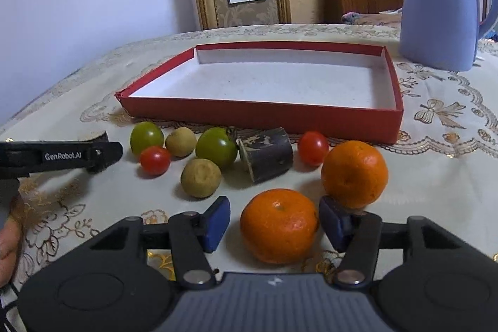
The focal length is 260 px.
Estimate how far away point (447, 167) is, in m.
0.179
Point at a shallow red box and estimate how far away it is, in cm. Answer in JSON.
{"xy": [338, 90], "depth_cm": 30.1}
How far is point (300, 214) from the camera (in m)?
0.120
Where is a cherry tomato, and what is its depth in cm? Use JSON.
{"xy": [313, 147], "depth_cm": 19.3}
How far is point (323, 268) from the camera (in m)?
0.126
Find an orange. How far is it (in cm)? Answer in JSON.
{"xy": [280, 220], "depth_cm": 11.6}
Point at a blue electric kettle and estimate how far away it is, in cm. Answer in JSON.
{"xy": [442, 28], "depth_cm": 32.8}
